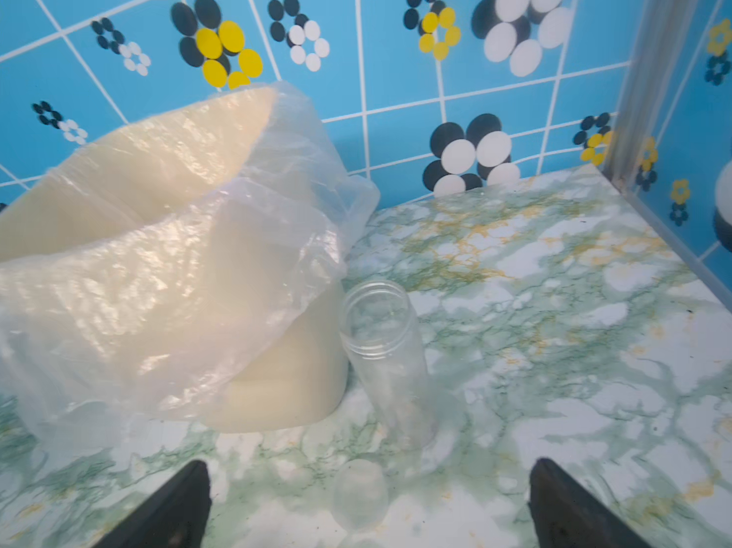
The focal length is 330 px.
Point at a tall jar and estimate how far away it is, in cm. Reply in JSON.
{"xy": [385, 359], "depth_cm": 21.4}
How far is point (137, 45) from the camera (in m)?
0.451
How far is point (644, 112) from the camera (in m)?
0.477
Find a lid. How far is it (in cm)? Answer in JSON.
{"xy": [359, 492], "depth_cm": 30.7}
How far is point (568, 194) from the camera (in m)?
0.519
